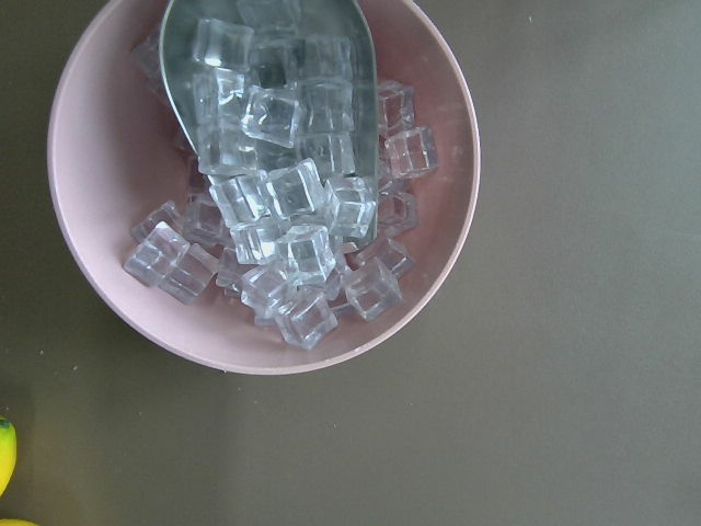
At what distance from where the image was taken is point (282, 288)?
0.855 ft

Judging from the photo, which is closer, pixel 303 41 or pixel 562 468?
pixel 303 41

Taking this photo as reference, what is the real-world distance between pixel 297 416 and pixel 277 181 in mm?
182

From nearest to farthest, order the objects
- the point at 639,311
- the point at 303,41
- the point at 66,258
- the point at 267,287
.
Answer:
the point at 303,41 < the point at 267,287 < the point at 66,258 < the point at 639,311

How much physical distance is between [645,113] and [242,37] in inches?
10.67

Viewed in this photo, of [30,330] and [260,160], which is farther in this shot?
[30,330]

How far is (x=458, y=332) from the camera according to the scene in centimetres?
35.1

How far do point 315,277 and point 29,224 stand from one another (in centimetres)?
21.0

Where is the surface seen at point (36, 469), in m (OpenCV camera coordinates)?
(-0.216, 0.143, 0.346)

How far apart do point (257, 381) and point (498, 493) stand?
191 millimetres

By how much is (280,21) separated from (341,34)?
0.029 metres

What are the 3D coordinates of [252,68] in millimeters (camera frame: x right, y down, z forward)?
(-48, -93, 244)

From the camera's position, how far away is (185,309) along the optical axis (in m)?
0.278

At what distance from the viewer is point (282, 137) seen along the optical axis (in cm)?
24.2

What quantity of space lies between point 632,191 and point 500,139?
9.9cm

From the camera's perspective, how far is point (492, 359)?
354 mm

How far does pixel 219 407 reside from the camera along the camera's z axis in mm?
348

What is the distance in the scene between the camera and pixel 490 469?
362 millimetres

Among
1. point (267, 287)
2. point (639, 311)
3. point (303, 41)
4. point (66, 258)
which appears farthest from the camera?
point (639, 311)

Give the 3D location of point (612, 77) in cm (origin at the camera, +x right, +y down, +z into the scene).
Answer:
(17.5, -12.3, 33.9)

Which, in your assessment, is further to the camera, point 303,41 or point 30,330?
point 30,330

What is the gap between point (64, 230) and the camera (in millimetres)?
235

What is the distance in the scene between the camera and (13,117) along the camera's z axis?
32.4cm
